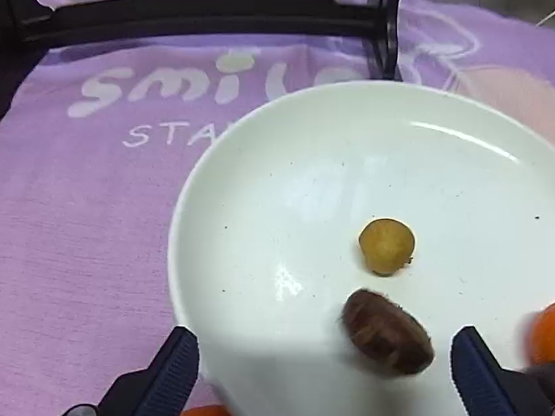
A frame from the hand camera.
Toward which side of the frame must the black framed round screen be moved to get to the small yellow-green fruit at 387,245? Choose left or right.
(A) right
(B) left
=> A
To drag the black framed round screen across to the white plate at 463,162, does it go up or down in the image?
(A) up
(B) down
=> B
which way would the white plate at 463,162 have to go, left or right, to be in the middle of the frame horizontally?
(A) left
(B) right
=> A
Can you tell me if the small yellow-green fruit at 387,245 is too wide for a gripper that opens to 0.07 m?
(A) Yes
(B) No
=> B
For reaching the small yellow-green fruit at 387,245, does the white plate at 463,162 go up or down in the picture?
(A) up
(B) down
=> B
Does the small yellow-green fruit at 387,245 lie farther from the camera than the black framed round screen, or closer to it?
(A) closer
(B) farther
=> A
